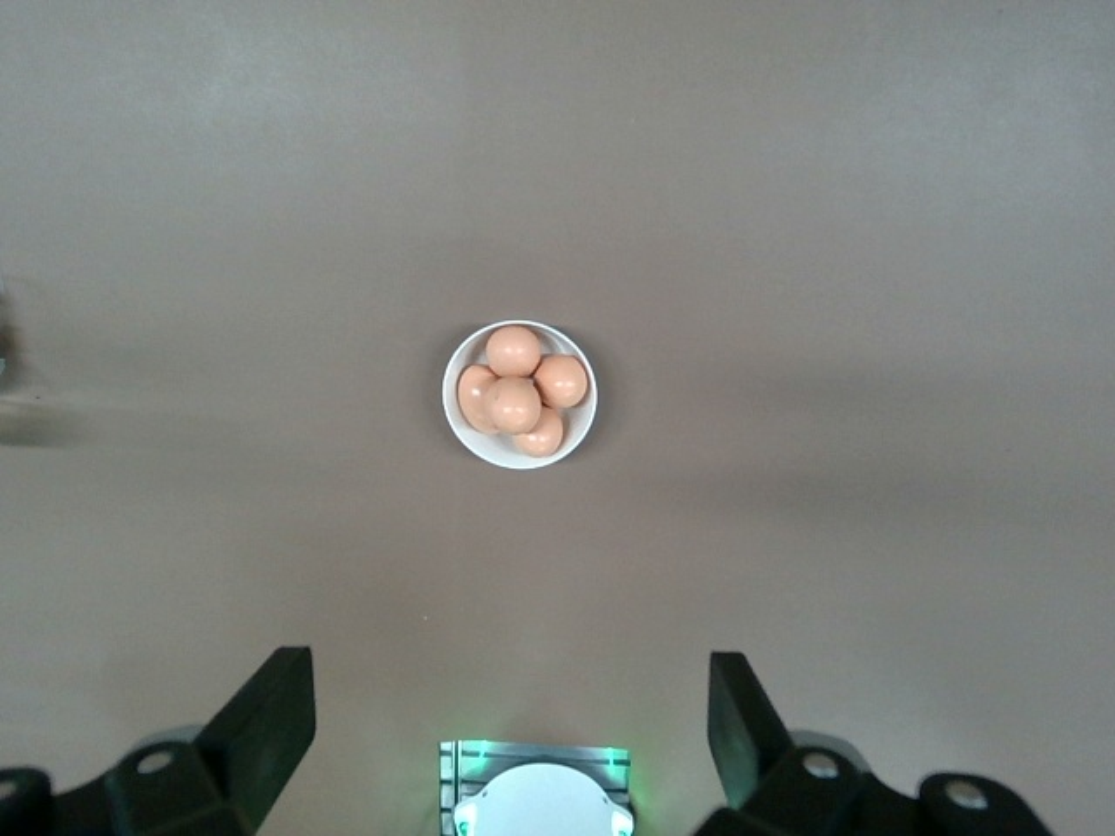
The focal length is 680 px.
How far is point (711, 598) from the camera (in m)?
0.626
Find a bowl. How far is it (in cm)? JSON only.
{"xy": [497, 451], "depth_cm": 54.6}
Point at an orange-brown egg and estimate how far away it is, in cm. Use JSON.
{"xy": [563, 382], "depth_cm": 51.2}
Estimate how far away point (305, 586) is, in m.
0.632
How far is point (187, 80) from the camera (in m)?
0.497
